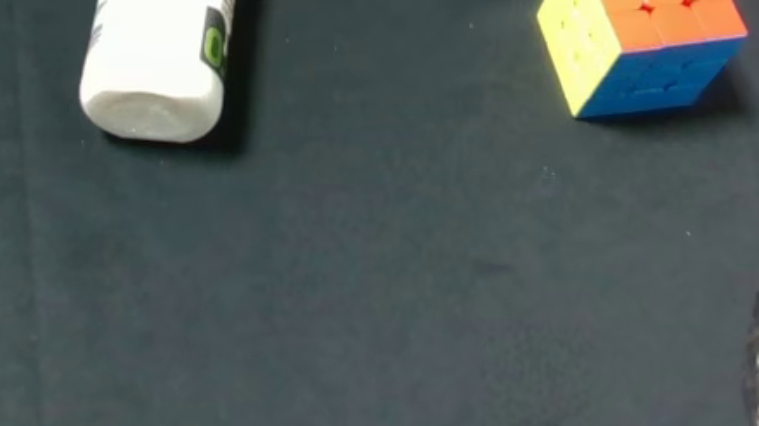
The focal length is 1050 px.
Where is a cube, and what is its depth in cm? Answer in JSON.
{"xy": [638, 21], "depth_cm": 42.2}
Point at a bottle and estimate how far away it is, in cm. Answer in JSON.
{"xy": [153, 68], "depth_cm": 40.5}
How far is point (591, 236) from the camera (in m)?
0.429
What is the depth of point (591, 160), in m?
0.448
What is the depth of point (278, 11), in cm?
47.8
